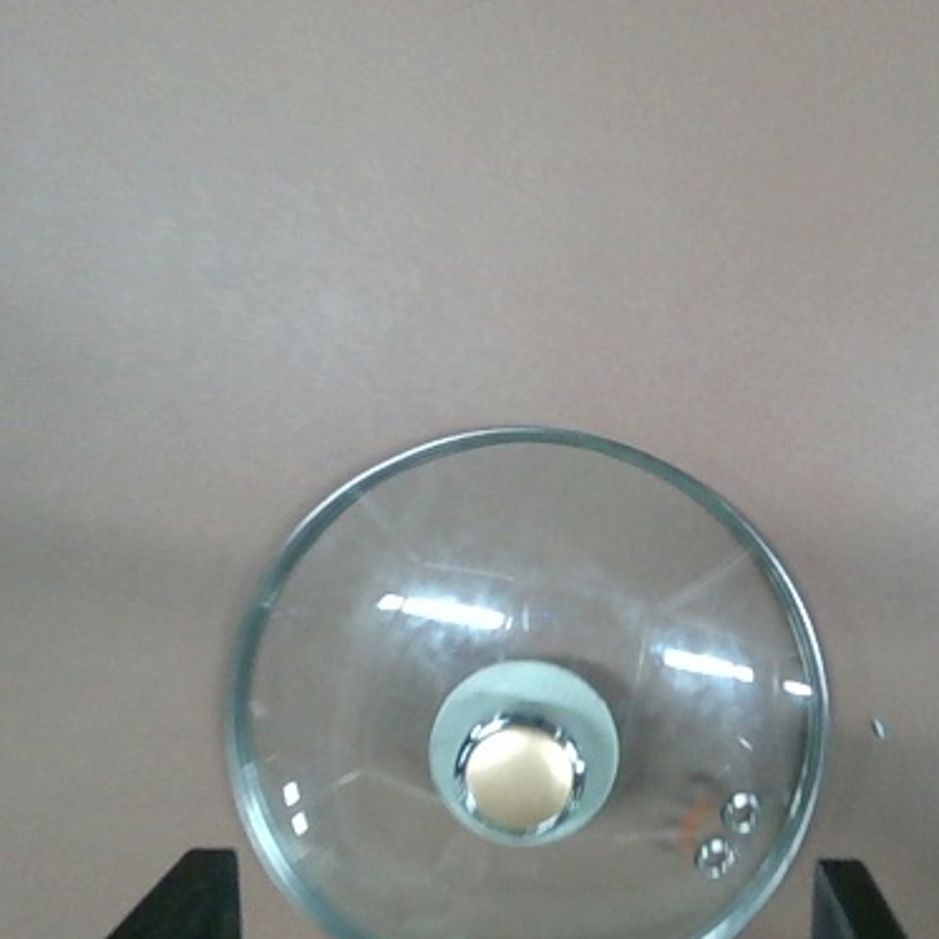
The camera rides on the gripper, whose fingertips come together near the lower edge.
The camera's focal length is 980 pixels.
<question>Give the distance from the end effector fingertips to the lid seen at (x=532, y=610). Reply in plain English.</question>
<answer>Something like 23.1 centimetres.</answer>
